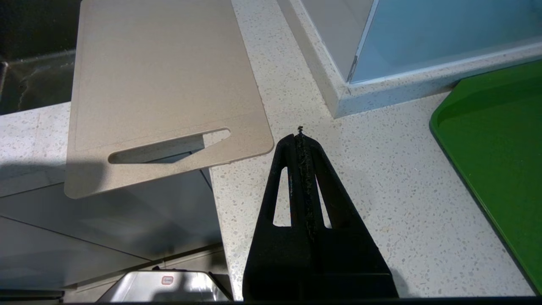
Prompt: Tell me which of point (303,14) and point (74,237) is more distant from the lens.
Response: point (74,237)

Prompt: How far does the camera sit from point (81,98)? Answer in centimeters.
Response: 37.5 centimeters

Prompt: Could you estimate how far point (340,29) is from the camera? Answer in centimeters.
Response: 30.7 centimeters

